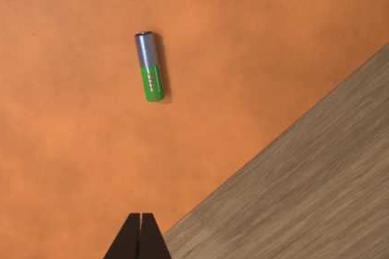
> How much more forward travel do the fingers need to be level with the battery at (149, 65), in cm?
15.3 cm
